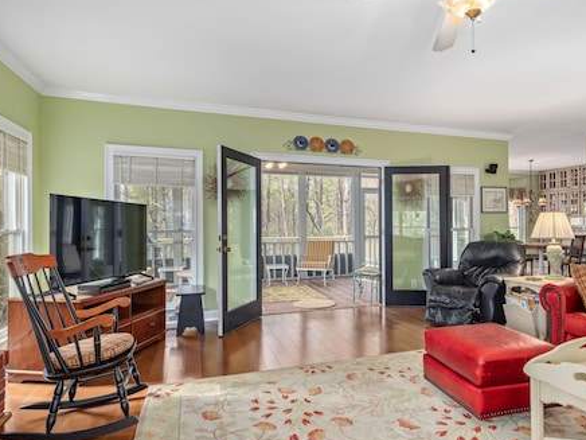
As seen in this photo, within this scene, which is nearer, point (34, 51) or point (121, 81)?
point (34, 51)

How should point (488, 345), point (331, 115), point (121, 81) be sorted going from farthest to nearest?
point (331, 115) → point (121, 81) → point (488, 345)

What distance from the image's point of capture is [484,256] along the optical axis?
4.51 meters

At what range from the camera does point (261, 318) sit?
485 cm

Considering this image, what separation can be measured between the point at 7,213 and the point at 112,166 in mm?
1099

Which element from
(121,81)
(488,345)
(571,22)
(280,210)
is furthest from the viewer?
(280,210)

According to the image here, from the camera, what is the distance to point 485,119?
5.23 meters

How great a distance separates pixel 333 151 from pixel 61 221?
329cm

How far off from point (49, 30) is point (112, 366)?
97.7 inches

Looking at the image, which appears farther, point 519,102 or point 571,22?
point 519,102

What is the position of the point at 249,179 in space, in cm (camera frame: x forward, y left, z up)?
(470, 50, 47)

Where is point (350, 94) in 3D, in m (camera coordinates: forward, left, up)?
(4.33, -0.65, 1.39)

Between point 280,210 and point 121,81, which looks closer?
point 121,81

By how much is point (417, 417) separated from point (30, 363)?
2843 millimetres

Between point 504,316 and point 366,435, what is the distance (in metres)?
2.50

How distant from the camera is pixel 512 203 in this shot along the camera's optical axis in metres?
10.1

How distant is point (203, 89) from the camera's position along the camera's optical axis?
4.24m

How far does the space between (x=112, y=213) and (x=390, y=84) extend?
298 cm

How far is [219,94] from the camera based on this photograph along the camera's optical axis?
4.39 meters

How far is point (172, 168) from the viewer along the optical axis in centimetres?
462

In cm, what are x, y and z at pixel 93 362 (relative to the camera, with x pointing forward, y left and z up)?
(230, 112, -81)

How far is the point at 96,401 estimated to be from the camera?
8.21 feet

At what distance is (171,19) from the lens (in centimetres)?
288
